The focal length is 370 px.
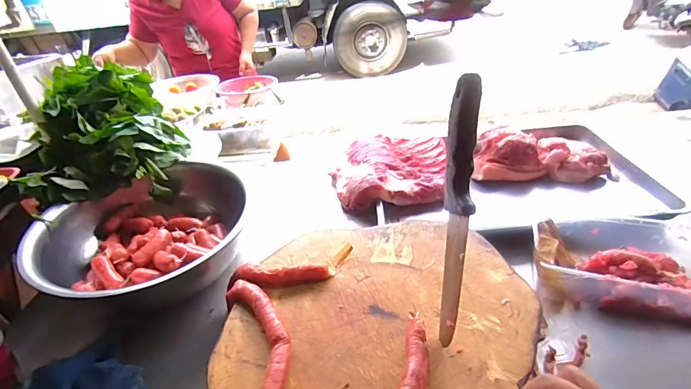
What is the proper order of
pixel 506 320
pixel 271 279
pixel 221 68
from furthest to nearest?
pixel 221 68, pixel 271 279, pixel 506 320

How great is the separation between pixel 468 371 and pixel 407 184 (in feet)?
1.491

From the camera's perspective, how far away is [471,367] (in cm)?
43.0

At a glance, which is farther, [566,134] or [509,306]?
[566,134]

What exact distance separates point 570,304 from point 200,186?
744mm

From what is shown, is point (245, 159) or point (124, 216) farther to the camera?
point (245, 159)

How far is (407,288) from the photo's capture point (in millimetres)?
527

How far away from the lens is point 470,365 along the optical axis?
432 millimetres

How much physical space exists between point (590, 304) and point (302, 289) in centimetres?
45.3

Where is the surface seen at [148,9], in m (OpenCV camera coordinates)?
(-0.786, -0.738, 1.472)

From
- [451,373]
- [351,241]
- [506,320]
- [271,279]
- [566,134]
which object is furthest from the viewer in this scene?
[566,134]

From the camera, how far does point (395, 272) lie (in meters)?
0.553

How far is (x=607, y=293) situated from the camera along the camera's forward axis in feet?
1.867

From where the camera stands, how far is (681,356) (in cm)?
51.7

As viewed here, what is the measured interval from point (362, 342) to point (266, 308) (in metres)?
0.134

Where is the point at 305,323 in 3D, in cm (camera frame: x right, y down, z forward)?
(-5.4, 17.2, 49.1)

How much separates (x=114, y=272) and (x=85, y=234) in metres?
0.153

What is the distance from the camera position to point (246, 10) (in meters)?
1.616

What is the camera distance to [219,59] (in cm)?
159.1

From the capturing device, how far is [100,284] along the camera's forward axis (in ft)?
1.947

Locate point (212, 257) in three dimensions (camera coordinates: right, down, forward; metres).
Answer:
(-0.226, 0.107, 0.624)

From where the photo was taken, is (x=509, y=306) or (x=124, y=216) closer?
(x=509, y=306)

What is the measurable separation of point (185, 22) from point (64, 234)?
1138 mm
